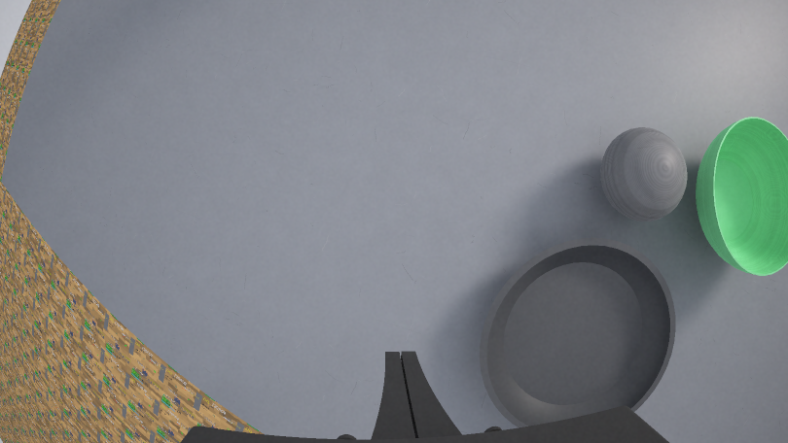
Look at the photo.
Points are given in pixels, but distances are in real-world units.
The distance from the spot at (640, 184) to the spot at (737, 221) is 12.4 cm.
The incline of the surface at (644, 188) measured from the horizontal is 36°.
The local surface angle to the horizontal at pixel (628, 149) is 50°.
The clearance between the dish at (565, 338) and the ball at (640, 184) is 1.5 cm.
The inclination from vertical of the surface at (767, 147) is 19°.
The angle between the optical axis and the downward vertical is 11°.
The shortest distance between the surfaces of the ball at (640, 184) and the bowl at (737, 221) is 1.3 cm.
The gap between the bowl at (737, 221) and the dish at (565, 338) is 4.0 cm.
